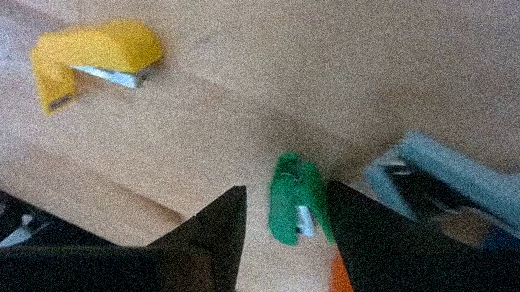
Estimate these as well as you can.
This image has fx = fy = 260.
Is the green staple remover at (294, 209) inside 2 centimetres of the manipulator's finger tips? Yes.
